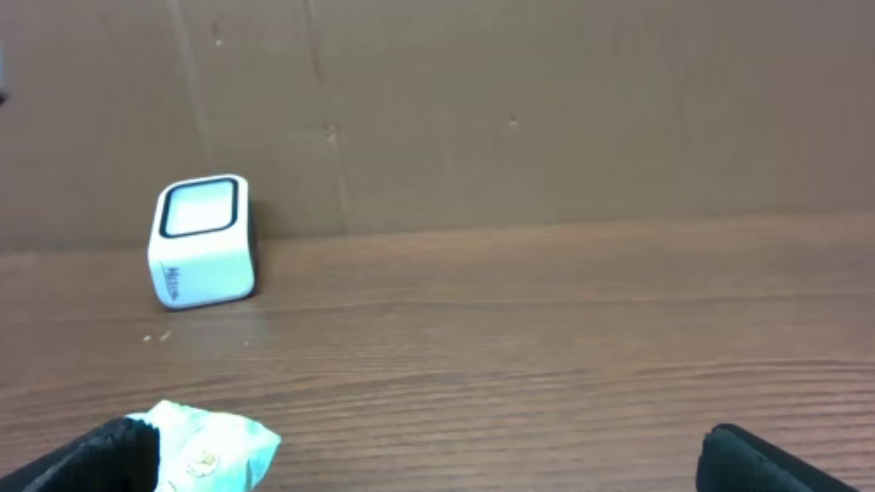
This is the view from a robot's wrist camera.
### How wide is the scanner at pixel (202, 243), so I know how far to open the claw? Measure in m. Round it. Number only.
0.09

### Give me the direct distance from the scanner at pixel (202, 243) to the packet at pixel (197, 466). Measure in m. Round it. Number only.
0.35

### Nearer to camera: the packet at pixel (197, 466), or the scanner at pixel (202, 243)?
packet

